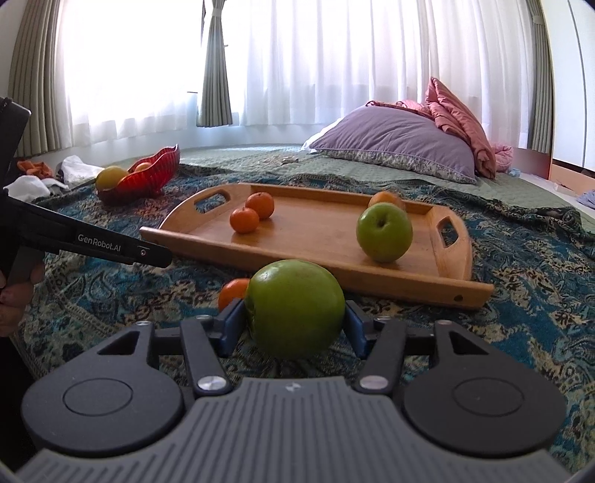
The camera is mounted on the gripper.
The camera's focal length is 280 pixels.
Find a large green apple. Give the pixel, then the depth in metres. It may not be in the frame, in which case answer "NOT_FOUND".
x=293, y=297, 0.115m

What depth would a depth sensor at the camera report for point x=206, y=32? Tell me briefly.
Roughly 1.439m from the viewpoint.

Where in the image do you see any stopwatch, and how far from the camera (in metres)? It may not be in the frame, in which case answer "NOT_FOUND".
NOT_FOUND

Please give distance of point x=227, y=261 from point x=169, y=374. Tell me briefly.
Just about 0.139m.

